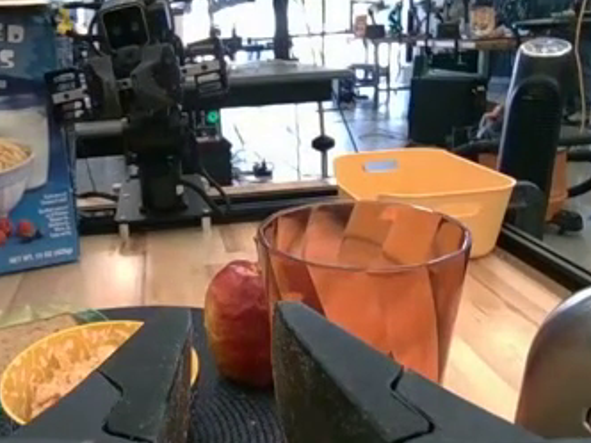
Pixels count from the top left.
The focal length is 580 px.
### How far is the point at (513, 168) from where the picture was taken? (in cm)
163.7 centimeters.

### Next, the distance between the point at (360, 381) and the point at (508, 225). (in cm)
66.1 centimeters.

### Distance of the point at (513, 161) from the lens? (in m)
1.632 meters.

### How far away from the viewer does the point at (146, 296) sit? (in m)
0.557 meters.

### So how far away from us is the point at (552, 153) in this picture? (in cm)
163.6 centimeters.

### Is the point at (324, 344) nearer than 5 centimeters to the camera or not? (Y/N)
N.

